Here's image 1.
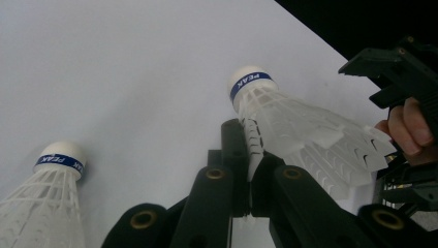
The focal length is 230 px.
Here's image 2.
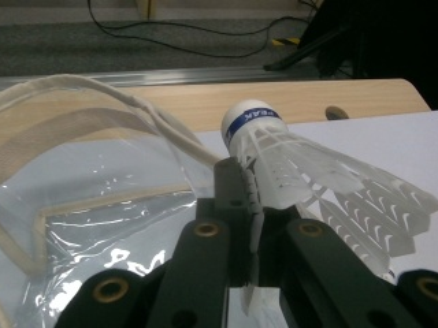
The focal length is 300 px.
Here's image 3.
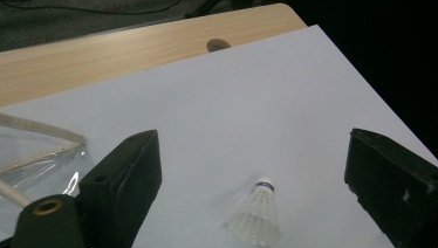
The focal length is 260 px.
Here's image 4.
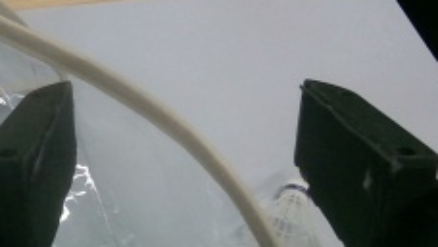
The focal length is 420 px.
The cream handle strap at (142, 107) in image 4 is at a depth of 15.4 centimeters.
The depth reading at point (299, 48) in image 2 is 155.4 centimeters.
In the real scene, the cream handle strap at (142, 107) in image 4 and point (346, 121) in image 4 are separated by 8.6 centimeters, point to point.
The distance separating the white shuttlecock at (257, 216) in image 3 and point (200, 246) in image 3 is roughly 7.9 centimeters.
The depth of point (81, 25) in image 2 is 133.2 centimeters.
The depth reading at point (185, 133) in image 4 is 15.3 centimeters.
